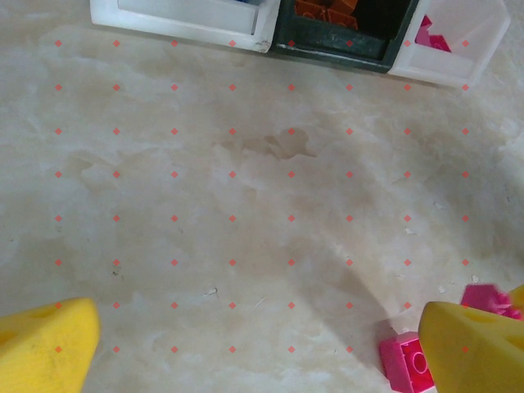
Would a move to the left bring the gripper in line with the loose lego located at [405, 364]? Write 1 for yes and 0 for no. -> 0
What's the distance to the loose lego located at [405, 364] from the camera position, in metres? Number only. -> 0.209
